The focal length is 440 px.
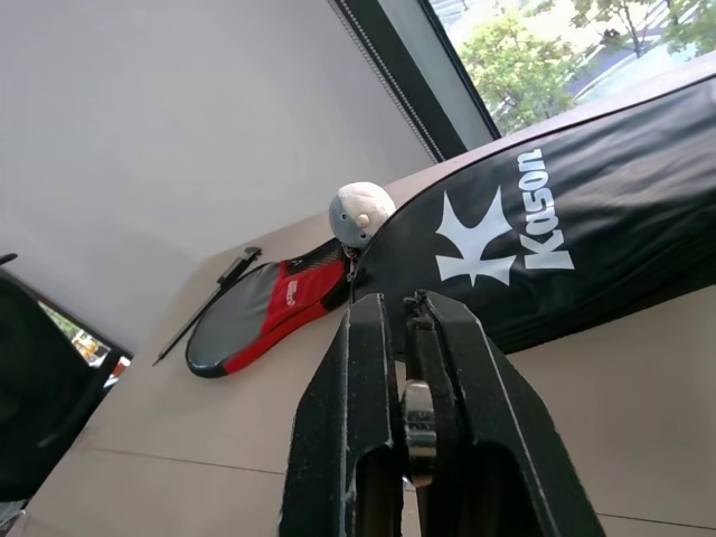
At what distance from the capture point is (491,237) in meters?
0.339

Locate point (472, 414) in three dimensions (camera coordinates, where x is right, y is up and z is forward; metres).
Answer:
(0.017, -0.020, 0.060)

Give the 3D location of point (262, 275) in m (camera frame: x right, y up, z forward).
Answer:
(-0.125, -0.012, 0.615)

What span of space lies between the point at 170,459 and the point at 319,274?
0.252 m

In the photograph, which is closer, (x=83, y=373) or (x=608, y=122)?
(x=608, y=122)

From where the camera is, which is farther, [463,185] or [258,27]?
[258,27]

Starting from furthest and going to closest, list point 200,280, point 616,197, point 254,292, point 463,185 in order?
point 200,280
point 254,292
point 463,185
point 616,197

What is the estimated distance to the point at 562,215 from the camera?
0.990 feet

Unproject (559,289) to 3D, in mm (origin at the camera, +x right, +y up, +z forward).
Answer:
(130, -14, 276)

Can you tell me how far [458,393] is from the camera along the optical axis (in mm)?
65

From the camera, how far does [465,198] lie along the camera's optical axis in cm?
38.7

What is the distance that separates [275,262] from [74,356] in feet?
2.261

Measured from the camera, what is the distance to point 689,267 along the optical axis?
0.815 feet

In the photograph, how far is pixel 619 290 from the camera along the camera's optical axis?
0.258 m

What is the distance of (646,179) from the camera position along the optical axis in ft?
0.904

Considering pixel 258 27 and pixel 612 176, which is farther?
pixel 258 27

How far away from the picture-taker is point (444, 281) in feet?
1.119

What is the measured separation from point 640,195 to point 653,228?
26 millimetres

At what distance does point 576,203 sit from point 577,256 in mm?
47

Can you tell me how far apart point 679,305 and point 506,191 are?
153mm

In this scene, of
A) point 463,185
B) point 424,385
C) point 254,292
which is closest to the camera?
point 424,385

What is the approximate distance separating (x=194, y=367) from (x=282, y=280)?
15.3 centimetres

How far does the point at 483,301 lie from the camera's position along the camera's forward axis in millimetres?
308
